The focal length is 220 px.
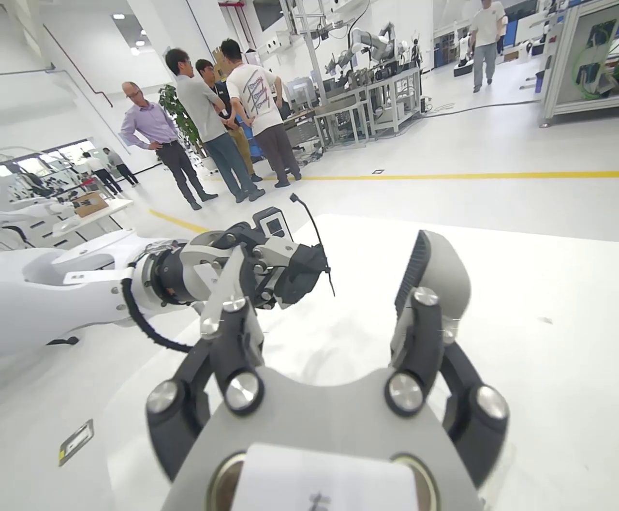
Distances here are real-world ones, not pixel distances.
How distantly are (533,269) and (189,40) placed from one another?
243.41 inches

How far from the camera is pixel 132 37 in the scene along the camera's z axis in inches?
188.26

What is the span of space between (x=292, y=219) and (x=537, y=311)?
84.70 inches

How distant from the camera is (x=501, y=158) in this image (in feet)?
6.739

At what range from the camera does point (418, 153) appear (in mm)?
2749

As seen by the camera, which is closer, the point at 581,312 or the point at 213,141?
the point at 581,312

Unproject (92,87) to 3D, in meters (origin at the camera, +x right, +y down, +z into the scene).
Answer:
(-5.109, -3.280, 4.637)

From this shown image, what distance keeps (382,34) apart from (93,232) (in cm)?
492.2

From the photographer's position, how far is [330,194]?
2570mm

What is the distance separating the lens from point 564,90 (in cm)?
209.1

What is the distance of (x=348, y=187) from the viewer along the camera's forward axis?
2563mm

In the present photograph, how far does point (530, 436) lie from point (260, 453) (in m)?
0.286

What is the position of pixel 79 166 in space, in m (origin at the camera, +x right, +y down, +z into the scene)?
(-5.137, -1.502, 4.443)

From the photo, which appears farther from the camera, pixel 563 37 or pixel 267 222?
pixel 563 37

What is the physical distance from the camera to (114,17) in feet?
14.893

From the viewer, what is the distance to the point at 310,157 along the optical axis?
3.936m

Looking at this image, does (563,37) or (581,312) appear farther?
(563,37)
